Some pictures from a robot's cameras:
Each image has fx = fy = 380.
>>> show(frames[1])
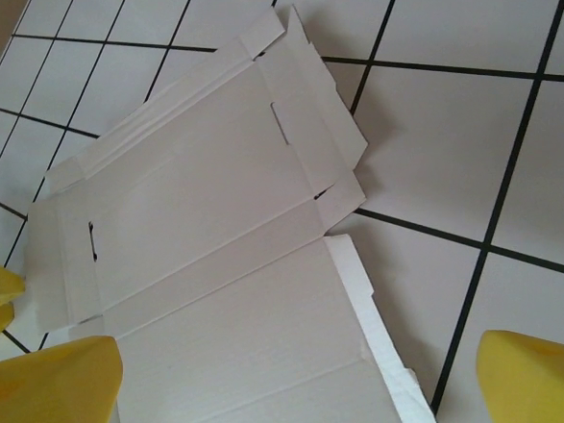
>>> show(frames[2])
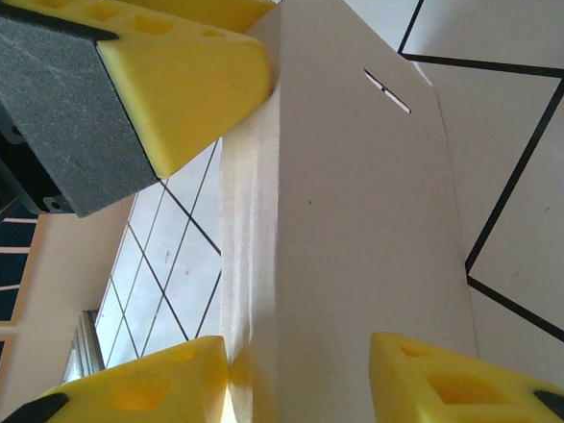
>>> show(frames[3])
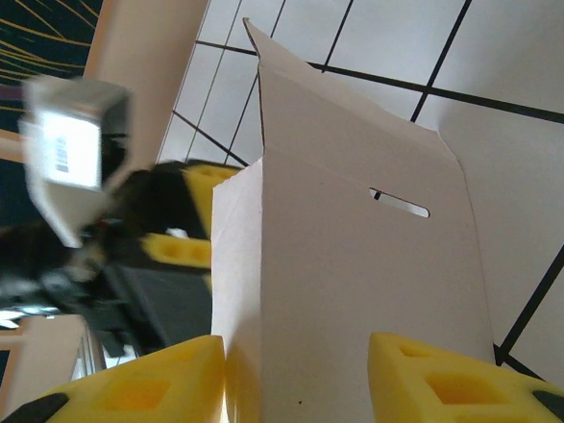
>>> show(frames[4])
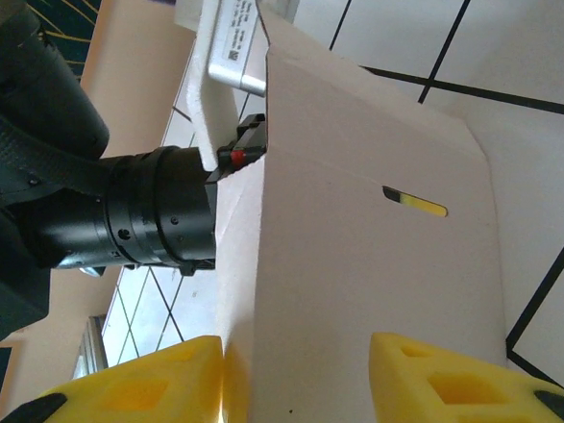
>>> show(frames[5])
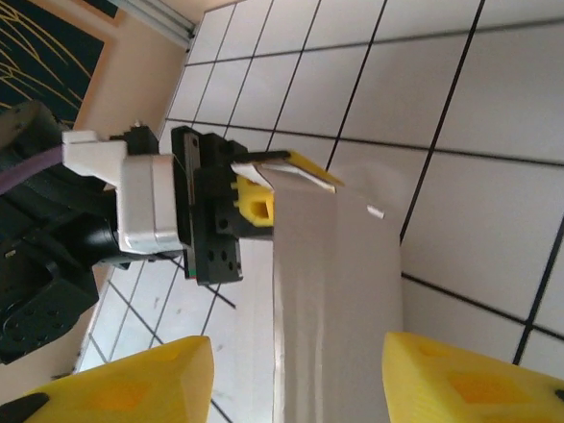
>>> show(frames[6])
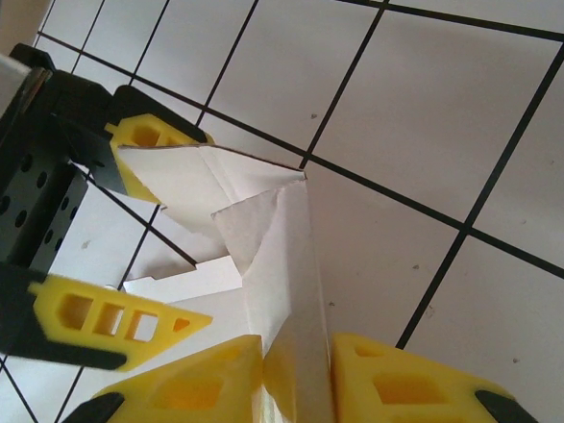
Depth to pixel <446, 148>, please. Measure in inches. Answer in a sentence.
Its depth is about 7.6 inches.

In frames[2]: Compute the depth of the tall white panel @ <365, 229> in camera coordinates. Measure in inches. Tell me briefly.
Maybe 5.1 inches.

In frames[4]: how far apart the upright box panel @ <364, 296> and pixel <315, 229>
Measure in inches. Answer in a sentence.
They're about 1.0 inches apart.

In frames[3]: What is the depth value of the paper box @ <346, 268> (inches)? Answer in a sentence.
The camera is 4.6 inches from the paper box @ <346, 268>.

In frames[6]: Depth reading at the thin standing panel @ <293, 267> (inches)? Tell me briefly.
Looks like 3.6 inches.

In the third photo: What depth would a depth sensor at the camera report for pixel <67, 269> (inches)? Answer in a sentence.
It's about 7.5 inches away.

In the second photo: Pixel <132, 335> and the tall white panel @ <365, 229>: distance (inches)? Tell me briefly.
About 18.6 inches, straight-line.

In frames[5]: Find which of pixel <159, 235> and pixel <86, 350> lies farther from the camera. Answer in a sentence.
Pixel <86, 350> lies farther out.

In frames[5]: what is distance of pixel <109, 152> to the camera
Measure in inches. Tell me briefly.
Approximately 6.8 inches.

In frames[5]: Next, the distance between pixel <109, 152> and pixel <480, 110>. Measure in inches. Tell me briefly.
~9.9 inches

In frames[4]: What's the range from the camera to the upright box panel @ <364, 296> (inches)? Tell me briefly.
Roughly 4.4 inches.

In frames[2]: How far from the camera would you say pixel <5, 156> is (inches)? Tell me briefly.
Maybe 4.4 inches.

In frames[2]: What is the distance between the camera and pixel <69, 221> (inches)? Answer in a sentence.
It's roughly 25.8 inches from the lens.

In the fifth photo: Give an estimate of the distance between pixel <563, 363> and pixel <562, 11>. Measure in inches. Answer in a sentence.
My estimate is 9.0 inches.

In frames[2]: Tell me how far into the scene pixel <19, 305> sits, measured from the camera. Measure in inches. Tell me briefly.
Somewhere near 26.5 inches.

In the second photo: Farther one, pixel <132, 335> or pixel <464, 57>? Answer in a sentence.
My answer is pixel <132, 335>.

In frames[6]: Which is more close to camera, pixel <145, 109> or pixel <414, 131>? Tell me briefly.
Looks like pixel <145, 109>.

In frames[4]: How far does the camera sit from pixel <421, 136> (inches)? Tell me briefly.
6.0 inches.

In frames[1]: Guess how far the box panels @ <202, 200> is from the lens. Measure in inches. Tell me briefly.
11.4 inches.

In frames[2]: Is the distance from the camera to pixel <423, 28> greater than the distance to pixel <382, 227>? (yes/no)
Yes

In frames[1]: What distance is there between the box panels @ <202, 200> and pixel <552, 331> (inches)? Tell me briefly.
Somewhere around 9.1 inches.

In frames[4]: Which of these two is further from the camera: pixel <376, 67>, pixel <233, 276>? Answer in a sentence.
Pixel <376, 67> is further away.

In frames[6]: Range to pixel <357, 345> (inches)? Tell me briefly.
Approximately 3.2 inches.

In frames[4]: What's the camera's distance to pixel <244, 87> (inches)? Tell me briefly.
Looks like 5.6 inches.

